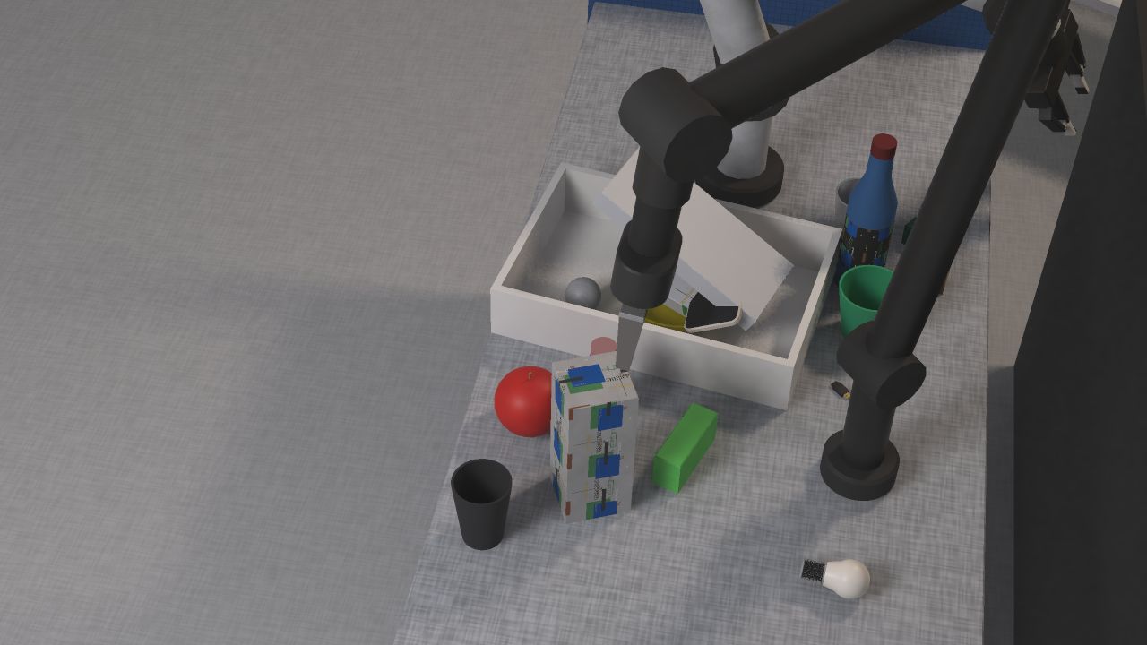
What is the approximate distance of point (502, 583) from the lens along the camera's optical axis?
184.7cm

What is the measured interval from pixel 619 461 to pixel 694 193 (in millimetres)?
405

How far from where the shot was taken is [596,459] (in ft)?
6.04

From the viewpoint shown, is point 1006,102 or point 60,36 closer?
point 1006,102

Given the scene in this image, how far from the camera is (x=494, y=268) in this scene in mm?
3192

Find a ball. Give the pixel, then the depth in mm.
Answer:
(583, 293), 2113 mm

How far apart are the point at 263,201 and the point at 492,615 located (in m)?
1.68

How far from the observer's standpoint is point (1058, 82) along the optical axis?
7.140 ft

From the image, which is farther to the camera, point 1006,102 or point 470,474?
point 470,474

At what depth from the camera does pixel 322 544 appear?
8.928ft

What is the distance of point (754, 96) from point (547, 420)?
0.65 m

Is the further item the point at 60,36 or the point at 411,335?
the point at 60,36

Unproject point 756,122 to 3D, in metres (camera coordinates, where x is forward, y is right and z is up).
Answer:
(2.225, 0.240, 0.262)

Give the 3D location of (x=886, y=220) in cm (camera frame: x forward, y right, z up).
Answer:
(209.6, 38.6, 12.5)

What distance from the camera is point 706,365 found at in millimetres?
2032

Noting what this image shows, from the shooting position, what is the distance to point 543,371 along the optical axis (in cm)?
197.5

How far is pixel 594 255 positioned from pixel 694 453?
15.17 inches

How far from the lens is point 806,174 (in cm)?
235.6

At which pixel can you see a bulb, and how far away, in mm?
(839, 576), 1821 mm
